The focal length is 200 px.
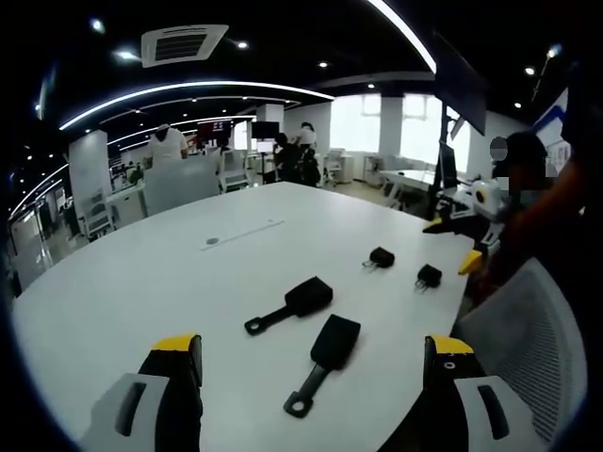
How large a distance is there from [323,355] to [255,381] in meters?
0.098

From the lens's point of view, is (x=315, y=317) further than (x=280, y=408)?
Yes

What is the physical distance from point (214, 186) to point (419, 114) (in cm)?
440.1

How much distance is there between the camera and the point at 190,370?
0.062 metres

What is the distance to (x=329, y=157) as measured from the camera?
423.1 cm

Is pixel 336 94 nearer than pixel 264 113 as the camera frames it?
Yes

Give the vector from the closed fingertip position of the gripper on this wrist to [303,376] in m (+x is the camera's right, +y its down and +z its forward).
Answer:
(-0.013, 0.121, 0.105)

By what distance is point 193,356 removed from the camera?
2.90 inches

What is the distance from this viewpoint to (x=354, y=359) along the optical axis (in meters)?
0.243

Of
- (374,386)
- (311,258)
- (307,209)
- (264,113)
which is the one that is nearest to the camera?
(374,386)

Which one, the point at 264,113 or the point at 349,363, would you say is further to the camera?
the point at 264,113

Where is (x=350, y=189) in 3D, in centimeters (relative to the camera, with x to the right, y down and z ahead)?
(82.6, -105.6, 401.3)

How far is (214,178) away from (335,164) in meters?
3.728

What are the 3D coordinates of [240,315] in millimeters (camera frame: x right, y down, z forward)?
(-120, 129, 310)

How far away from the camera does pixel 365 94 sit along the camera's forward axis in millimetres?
3914

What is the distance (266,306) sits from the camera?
0.332 metres

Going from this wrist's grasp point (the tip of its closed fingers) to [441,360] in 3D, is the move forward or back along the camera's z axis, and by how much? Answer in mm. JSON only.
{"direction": "back", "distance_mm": 50}

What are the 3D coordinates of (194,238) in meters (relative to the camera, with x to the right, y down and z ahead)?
(-0.365, -0.006, 0.550)

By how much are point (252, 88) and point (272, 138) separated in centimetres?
235.1

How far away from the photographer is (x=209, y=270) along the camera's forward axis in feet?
1.361

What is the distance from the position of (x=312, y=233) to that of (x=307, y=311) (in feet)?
0.984

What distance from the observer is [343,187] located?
413.4cm

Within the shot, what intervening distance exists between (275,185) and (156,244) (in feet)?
2.590

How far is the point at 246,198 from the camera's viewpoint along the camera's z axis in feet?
3.024

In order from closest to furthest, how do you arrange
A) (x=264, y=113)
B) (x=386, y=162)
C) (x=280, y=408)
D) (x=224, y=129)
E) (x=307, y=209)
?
(x=280, y=408) < (x=307, y=209) < (x=224, y=129) < (x=386, y=162) < (x=264, y=113)

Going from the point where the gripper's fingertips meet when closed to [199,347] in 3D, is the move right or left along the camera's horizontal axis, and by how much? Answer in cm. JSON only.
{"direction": "left", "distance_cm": 6.7}

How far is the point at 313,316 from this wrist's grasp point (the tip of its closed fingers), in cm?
21.2
